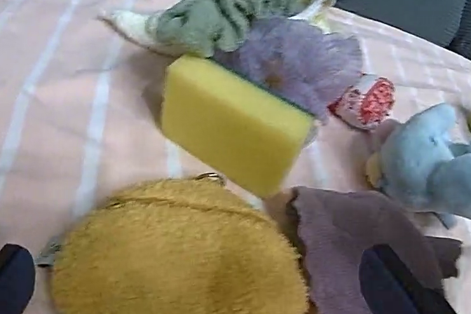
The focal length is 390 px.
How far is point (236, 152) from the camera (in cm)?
24.4
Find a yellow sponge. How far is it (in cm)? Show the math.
Pixel: (234, 125)
Edges: (163, 85), (294, 162)
Size in the image = √((294 - 163)² + (162 - 85)²) = 152 px
Actual size ≈ 9.6 cm
Depth = focal length · actual size / size in the image = 390 · 9.6 / 152 = 24.6 cm
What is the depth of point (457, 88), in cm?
44.4
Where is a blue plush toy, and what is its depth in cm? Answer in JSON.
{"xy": [442, 166], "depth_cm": 23.2}
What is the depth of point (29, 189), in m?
0.212
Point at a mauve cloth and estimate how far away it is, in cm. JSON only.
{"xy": [347, 260], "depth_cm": 20.4}
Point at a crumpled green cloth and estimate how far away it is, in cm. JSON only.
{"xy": [225, 10], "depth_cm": 23.4}
